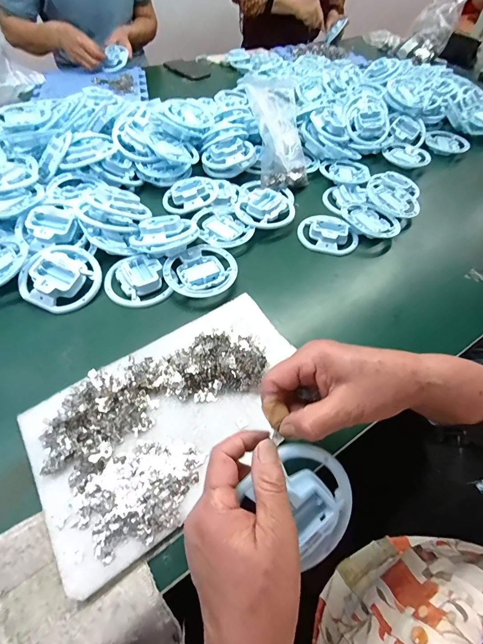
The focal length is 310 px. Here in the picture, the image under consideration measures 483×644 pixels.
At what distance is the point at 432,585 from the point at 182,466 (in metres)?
0.264

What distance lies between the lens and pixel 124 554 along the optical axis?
0.261 metres

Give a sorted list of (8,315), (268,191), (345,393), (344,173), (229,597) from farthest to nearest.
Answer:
(344,173) → (268,191) → (8,315) → (345,393) → (229,597)

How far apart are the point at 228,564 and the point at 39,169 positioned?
0.659 meters

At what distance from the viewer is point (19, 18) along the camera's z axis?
0.942 meters

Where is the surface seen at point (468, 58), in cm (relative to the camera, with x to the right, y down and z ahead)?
(86.6, -100.6, 118.4)

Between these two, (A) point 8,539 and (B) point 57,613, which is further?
(A) point 8,539

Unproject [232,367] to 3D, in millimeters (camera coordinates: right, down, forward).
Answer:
(-11, 53, 363)

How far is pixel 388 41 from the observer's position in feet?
3.966

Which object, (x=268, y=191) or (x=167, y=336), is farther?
(x=268, y=191)

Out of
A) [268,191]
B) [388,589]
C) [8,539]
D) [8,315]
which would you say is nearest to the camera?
[8,539]

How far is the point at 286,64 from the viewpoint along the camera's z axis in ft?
3.301

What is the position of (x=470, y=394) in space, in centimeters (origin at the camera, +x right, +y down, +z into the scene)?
(17.9, 5.7, 24.3)

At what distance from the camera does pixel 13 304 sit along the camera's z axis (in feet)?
1.379

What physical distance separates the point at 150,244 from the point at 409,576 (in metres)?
0.511

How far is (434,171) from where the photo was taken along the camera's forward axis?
74.4cm

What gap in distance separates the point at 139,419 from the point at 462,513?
0.479 metres

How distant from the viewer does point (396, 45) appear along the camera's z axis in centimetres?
121.8

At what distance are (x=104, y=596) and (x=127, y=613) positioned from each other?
0.075 ft

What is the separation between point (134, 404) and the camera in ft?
1.099

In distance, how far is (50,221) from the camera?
0.471m

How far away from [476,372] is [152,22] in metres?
1.553

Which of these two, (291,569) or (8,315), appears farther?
(8,315)
